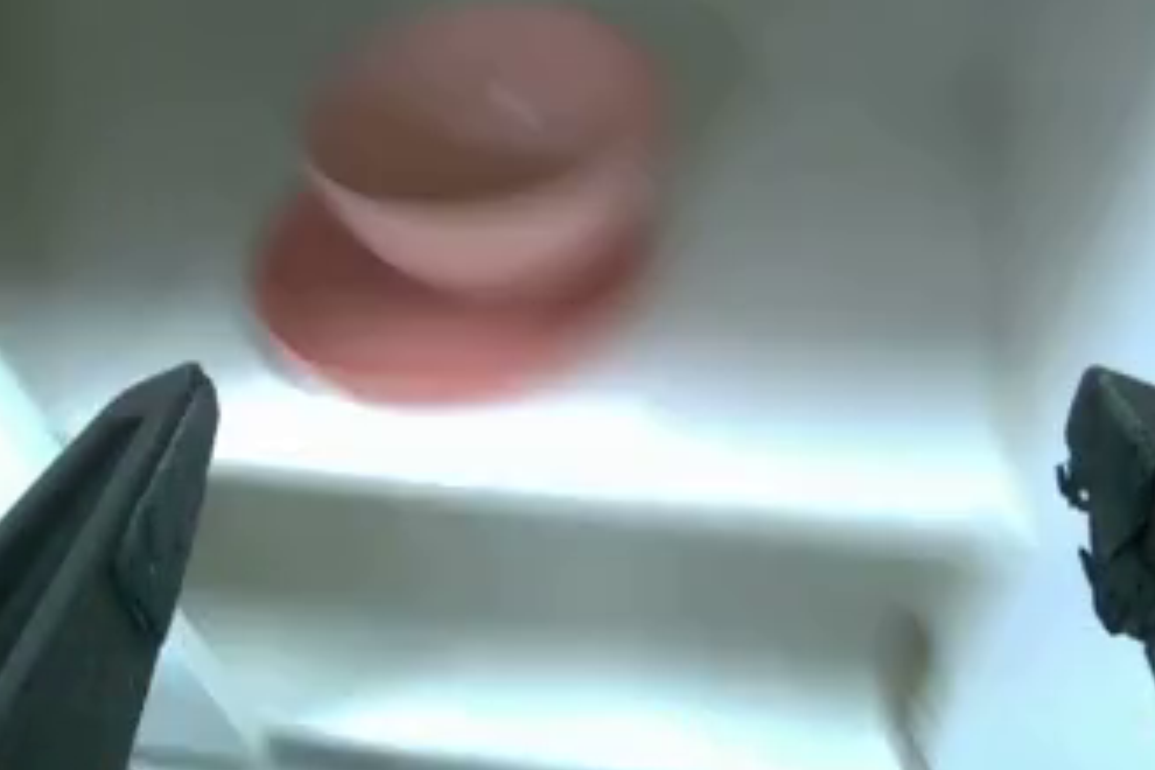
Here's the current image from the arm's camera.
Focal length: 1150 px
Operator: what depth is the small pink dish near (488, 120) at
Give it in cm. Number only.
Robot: 49.9
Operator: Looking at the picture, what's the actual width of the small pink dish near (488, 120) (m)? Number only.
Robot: 0.135
